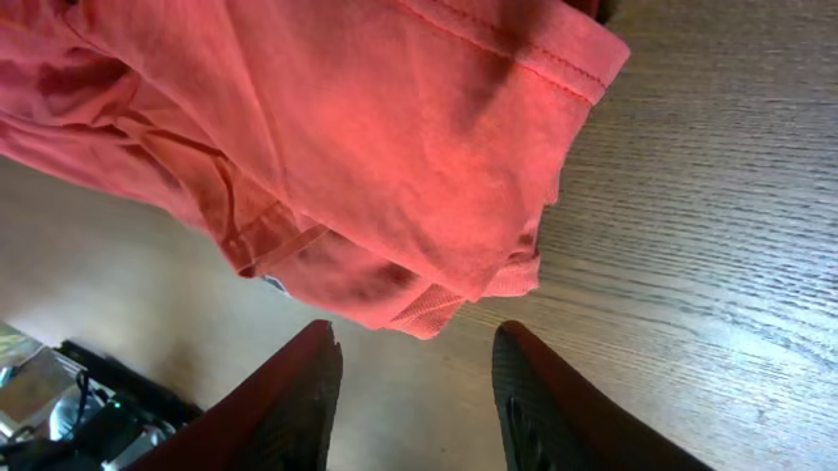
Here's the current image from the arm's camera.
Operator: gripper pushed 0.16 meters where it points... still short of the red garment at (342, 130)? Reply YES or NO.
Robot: NO
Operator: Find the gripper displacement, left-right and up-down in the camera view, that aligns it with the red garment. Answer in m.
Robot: left 0.024 meters, then up 0.044 meters
